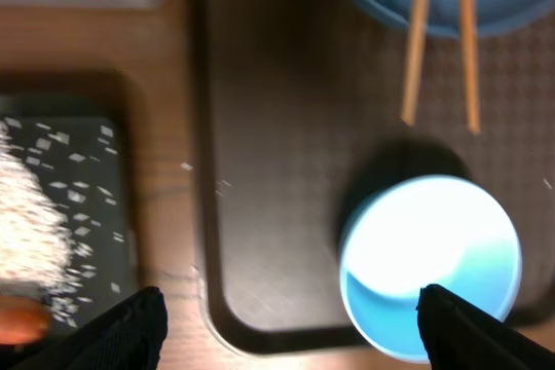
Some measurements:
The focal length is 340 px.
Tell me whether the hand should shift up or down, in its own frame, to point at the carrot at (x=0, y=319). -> down
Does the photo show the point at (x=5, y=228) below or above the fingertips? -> above
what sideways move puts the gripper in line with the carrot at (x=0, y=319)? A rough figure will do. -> left 18 cm
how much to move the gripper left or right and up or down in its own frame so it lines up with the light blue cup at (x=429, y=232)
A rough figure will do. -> right 11 cm; down 7 cm
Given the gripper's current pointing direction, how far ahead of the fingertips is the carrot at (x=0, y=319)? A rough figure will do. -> roughly 8 cm
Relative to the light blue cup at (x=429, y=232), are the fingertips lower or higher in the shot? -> lower
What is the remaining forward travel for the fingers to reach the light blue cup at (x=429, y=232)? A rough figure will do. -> roughly 14 cm
